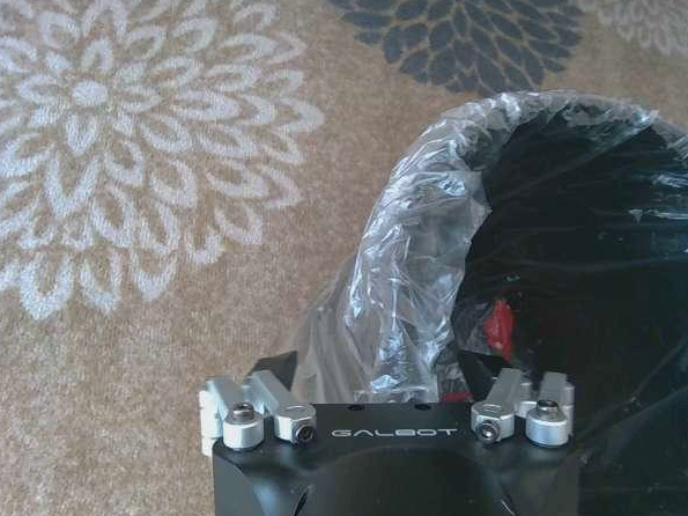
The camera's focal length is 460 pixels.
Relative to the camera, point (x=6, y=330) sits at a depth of 36.4 centimetres.
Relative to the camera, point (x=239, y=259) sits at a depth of 41.9 centimetres.
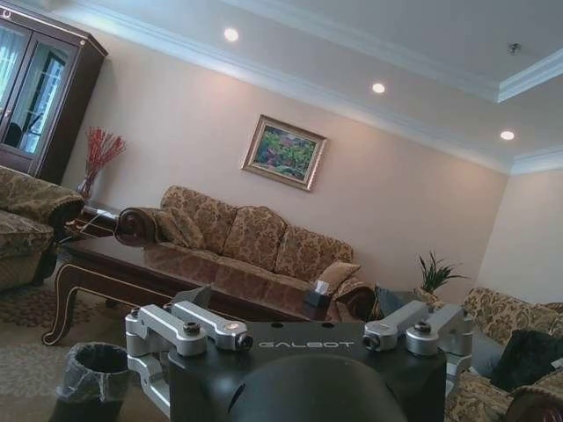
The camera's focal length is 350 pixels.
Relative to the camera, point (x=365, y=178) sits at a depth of 384.1 centimetres.
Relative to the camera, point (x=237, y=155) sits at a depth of 375.9 centimetres.
